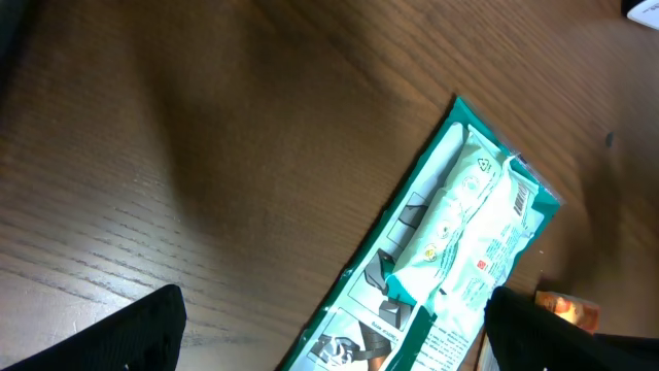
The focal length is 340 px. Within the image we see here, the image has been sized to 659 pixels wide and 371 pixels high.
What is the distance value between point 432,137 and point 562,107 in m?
0.15

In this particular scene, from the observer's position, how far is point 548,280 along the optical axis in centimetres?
31.2

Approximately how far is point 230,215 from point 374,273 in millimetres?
102

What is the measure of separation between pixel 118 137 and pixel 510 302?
19.2 cm

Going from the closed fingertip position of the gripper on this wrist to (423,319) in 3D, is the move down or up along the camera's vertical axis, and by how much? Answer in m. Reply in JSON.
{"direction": "down", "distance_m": 0.063}

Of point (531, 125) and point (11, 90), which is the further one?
point (531, 125)

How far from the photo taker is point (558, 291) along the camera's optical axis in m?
0.32

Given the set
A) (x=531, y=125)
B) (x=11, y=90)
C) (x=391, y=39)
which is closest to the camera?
(x=11, y=90)

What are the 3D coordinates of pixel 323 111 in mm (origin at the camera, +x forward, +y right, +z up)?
(219, -6, 49)

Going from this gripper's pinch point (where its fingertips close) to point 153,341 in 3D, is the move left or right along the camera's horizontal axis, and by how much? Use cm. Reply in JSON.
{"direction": "left", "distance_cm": 4.3}

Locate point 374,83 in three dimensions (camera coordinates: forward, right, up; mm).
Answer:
(232, 29, 71)

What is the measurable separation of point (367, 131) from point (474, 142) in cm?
7.7

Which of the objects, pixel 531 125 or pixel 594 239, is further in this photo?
pixel 594 239

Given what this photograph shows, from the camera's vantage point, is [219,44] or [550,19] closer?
[219,44]

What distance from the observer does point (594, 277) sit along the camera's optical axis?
0.34 m

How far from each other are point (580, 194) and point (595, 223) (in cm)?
4.0

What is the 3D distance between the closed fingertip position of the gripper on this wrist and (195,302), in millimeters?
133

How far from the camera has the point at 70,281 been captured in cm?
17.2

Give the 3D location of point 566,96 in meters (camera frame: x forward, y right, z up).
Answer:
(0.308, 0.218, 0.084)

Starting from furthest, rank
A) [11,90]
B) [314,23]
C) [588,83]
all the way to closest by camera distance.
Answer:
[588,83] → [314,23] → [11,90]

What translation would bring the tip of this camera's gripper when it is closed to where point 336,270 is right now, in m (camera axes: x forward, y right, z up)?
(0.133, 0.003, -0.023)

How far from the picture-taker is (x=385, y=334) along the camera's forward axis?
9.01 inches

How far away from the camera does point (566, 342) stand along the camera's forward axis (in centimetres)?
6.2

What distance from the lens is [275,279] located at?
0.21m

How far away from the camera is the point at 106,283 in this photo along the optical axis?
7.02 inches

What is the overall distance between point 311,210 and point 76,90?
0.14 m

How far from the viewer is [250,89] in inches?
7.92
